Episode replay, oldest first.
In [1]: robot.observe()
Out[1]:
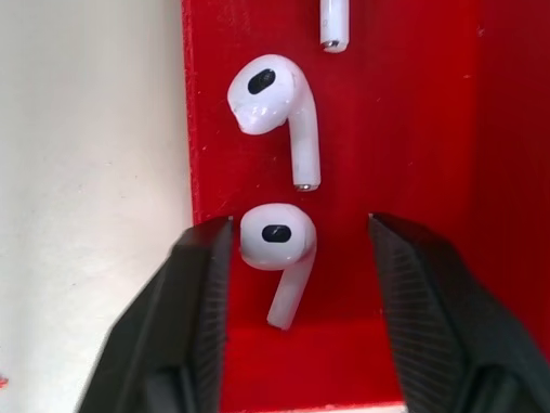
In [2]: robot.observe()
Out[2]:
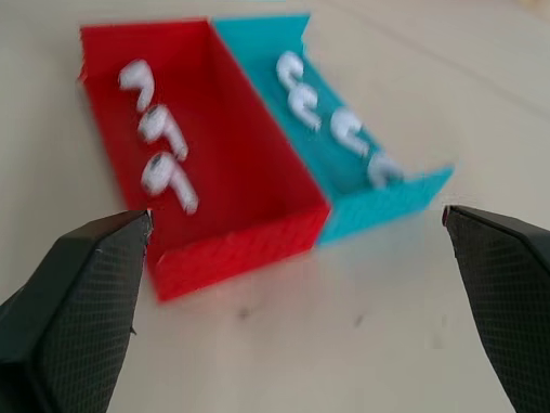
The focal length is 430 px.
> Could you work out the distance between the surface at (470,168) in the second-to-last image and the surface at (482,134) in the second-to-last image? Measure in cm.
0.9 cm
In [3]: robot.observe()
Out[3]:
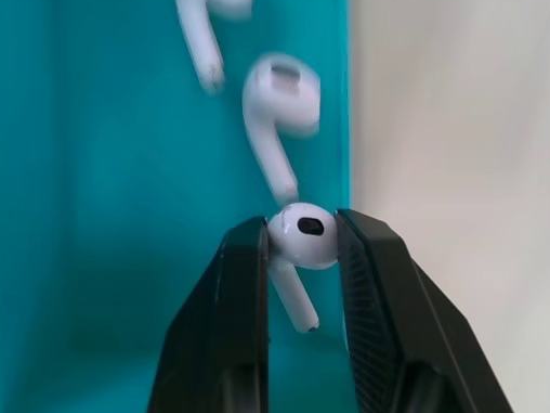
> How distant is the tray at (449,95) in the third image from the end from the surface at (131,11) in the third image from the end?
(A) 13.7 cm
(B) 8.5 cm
B
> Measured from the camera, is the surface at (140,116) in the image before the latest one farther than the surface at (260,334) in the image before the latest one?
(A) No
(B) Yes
B
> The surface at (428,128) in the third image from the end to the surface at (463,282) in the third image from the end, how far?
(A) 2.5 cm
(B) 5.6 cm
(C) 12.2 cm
B
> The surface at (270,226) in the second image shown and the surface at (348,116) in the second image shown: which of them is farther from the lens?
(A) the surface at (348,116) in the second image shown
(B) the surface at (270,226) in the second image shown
A
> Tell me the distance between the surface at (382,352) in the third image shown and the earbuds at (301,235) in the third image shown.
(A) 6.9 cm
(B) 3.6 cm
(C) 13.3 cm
B
